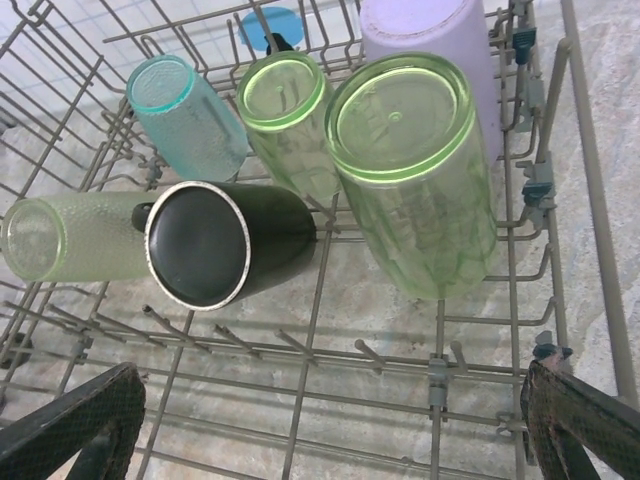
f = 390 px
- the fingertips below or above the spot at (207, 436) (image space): Above.
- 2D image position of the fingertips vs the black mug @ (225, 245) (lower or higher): Lower.
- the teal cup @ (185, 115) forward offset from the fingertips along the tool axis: 24 cm.
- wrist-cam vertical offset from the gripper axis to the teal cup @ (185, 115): Up 3 cm.
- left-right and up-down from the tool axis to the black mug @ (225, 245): Left 6 cm, then down 3 cm.
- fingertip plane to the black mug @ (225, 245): 14 cm.
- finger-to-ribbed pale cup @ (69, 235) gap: 24 cm.
